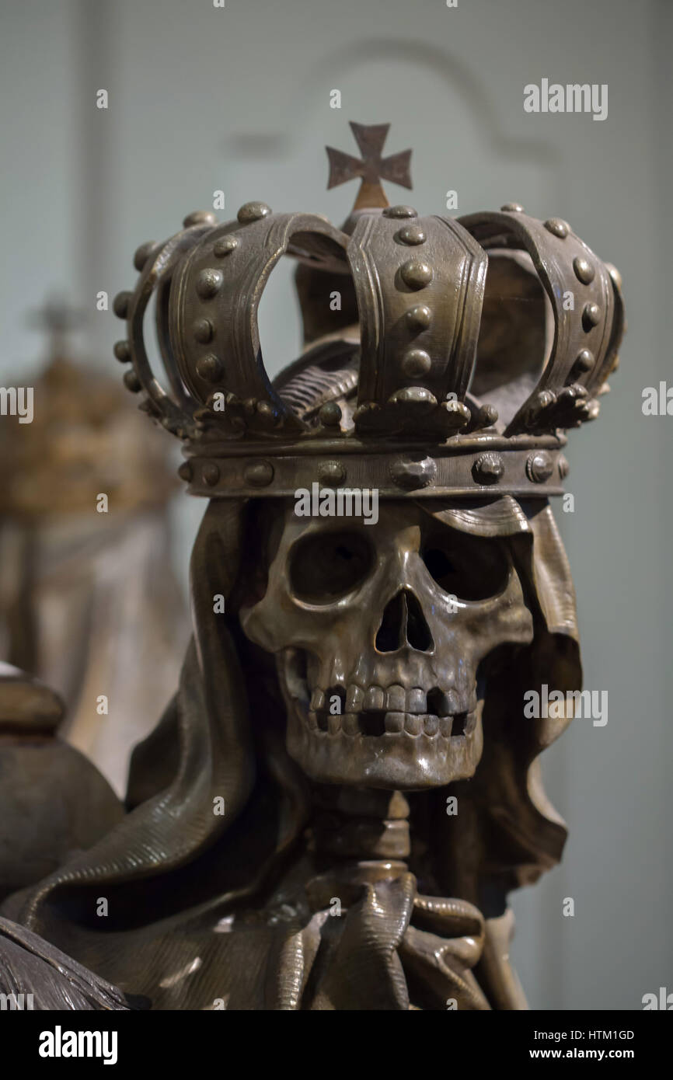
A string stretched from the metal crown @ (409, 357) to the human skull @ (385, 644) would measure 0.17 meters.
The real-world distance between pixel (235, 772) and the crown band @ (384, 468) is approximately 0.23 meters.
From where the picture was taken, the human skull is about 1.23 meters away.
